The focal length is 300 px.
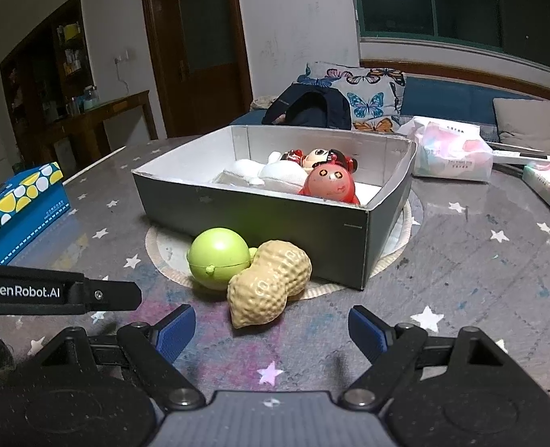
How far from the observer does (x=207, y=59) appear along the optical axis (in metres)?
2.235

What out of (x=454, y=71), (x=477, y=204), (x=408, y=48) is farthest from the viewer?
(x=408, y=48)

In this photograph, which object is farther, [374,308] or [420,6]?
[420,6]

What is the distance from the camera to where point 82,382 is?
5.0cm

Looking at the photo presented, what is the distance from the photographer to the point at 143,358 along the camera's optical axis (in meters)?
0.069

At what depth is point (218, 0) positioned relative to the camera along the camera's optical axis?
6.290 feet

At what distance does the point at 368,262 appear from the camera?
8.14 inches

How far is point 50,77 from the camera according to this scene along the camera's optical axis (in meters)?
2.737

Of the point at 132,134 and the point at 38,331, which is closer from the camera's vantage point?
the point at 38,331

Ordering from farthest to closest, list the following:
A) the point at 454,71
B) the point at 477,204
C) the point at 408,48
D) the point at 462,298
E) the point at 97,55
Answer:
the point at 97,55 → the point at 408,48 → the point at 454,71 → the point at 477,204 → the point at 462,298

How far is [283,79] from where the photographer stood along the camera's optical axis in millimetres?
1951

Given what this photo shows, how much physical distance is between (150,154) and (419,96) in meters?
1.630

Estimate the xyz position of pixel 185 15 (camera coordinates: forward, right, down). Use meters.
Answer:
(2.055, -0.767, -1.823)

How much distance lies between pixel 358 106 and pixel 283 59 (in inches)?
29.53

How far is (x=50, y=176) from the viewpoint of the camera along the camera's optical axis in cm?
39.1

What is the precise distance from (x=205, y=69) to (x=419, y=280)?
2535 millimetres

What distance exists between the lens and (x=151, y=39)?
1.993 meters

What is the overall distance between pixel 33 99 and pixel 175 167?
442.7 centimetres

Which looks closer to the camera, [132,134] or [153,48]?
[153,48]

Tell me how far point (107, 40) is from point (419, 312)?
121.70 inches

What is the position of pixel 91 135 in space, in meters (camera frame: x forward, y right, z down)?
(1.785, -1.314, -0.648)

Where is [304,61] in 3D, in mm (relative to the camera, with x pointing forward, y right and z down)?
(1842, 205, -1121)

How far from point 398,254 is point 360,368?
122mm
